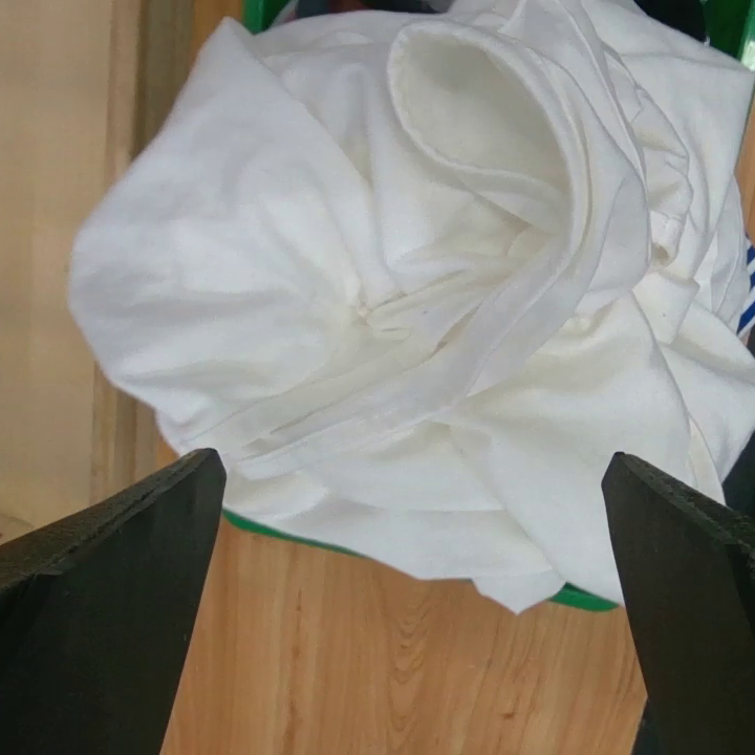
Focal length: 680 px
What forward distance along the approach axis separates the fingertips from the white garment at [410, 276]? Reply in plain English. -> For the fingertips to be even with the white garment at [410, 276], the arm must advance 8.5cm.
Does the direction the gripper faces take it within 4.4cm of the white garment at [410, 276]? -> yes
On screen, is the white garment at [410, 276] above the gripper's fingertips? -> Yes.
